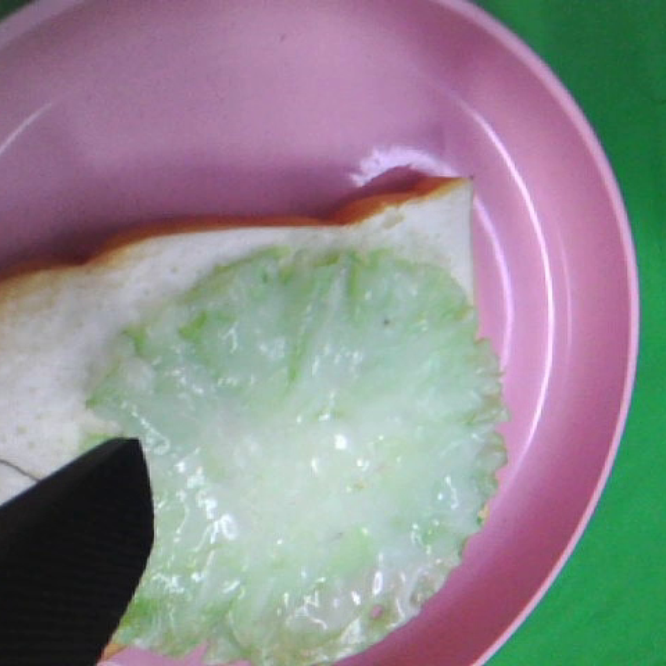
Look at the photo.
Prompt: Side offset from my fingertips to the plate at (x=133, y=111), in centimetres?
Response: That's 6.5 cm to the left.

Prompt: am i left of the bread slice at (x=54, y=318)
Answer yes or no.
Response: no

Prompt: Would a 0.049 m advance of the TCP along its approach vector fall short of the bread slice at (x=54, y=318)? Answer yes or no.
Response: no

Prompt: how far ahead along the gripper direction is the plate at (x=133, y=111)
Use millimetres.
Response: Around 60 mm to go.

